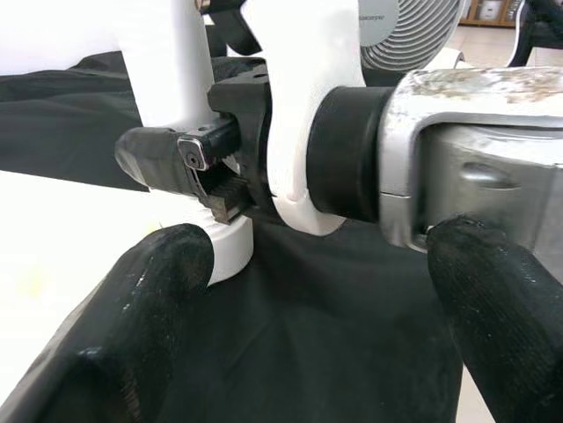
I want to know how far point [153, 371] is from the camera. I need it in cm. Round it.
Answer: Point [153, 371] sits about 6 cm away.
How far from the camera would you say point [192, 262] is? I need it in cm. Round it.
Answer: Point [192, 262] sits about 8 cm away.
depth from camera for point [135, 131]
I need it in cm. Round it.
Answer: Depth: 15 cm.
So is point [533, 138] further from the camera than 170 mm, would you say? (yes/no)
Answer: no
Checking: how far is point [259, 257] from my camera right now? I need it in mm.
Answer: Point [259, 257] sits about 224 mm away.
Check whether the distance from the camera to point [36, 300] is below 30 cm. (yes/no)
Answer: yes
